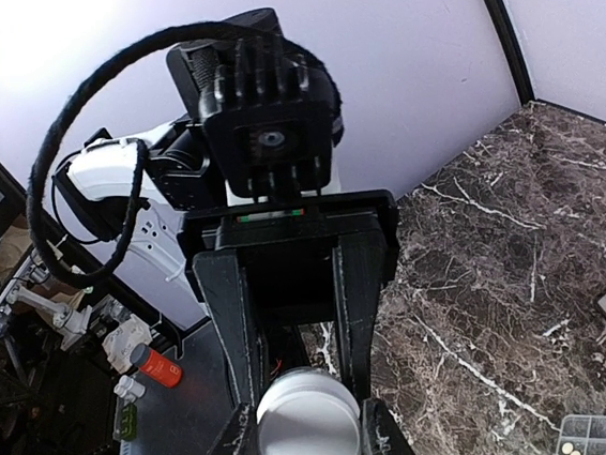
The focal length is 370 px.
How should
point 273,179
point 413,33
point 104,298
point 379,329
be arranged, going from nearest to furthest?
point 273,179 → point 379,329 → point 413,33 → point 104,298

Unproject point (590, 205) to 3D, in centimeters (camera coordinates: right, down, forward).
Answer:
(44.4, -3.6, 44.6)

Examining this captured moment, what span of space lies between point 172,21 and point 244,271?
567 mm

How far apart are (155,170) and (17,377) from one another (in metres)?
3.809

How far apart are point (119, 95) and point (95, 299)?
3.218 feet

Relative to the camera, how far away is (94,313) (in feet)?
3.852

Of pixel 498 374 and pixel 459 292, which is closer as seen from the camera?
pixel 498 374

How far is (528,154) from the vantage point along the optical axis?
1.961ft

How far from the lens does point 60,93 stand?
0.524m

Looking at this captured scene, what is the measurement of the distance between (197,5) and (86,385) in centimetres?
314.5

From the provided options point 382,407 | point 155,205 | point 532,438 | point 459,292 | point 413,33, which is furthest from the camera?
point 413,33

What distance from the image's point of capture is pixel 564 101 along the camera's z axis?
0.628m

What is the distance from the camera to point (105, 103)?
0.559m

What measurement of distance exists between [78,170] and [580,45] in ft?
2.717

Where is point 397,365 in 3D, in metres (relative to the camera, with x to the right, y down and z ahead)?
(0.131, 0.192, 0.474)

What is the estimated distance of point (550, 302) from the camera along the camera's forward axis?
39.8cm

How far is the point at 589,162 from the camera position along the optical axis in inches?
19.50

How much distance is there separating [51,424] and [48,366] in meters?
0.747

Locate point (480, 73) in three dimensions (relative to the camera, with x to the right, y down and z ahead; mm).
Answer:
(395, -346, 706)

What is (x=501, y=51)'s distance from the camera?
2.269ft

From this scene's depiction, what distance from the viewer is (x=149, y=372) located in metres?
0.664

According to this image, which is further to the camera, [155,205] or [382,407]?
[155,205]
